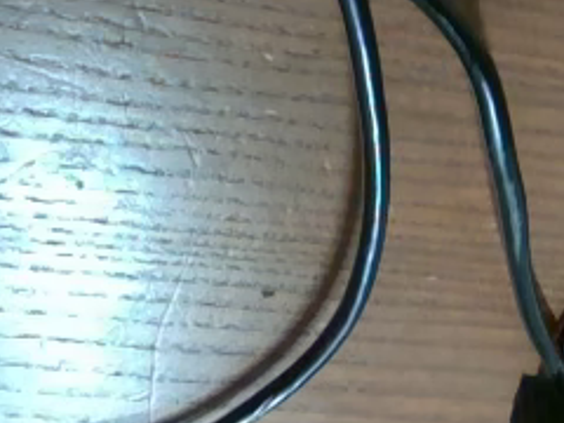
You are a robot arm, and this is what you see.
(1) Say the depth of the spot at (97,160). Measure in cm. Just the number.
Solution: 13.2
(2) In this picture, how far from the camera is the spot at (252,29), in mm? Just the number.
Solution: 127
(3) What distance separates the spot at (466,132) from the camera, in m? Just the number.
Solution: 0.152
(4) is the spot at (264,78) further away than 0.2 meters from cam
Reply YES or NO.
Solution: NO
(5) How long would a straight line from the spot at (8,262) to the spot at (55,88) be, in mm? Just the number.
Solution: 37
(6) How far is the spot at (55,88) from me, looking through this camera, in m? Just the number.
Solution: 0.123
